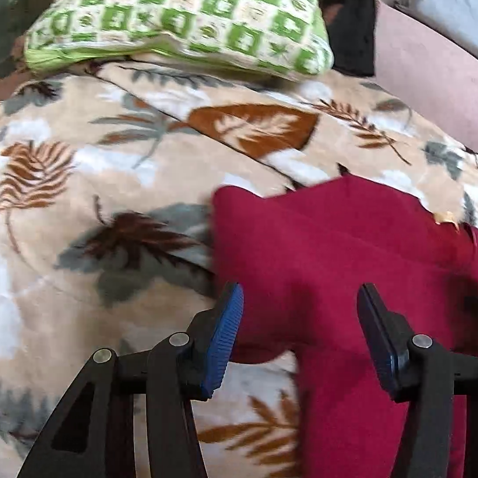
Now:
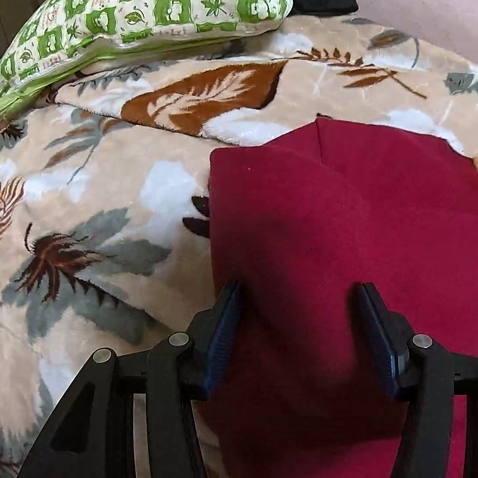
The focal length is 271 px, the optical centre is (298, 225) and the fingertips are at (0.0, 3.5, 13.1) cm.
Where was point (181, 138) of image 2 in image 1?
[247, 160]
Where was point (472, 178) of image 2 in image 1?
[431, 228]
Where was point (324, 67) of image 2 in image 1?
[346, 127]
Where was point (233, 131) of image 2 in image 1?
[288, 166]
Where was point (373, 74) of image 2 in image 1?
[378, 140]
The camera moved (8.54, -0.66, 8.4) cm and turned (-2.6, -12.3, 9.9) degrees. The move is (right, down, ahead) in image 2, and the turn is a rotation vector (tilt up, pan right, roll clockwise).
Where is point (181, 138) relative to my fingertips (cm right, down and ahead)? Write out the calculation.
Same point in image 1: (247, 160)
Lens distortion: too large to triangulate
Depth by eye ~ 19.2 cm
Right of the camera ~ -9.2 cm
Down from the camera ~ -6.9 cm
From the fingertips = (right, down, depth) - fingertips = (-9.2, -6.9, 19.2) - (0.0, 3.5, 13.1) = (-9.2, -10.4, 6.1) cm
Would the fingertips close on that exact spot? no
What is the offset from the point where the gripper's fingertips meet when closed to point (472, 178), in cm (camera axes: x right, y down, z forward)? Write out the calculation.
Same point in image 1: (431, 228)
Lens distortion: too large to triangulate
Depth by eye ~ 17.8 cm
Right of the camera ~ 13.6 cm
Down from the camera ~ -3.7 cm
From the fingertips = (right, down, depth) - fingertips = (13.6, -3.7, 17.8) - (0.0, 3.5, 13.1) = (13.6, -7.2, 4.7) cm
Would the fingertips close on that exact spot? no
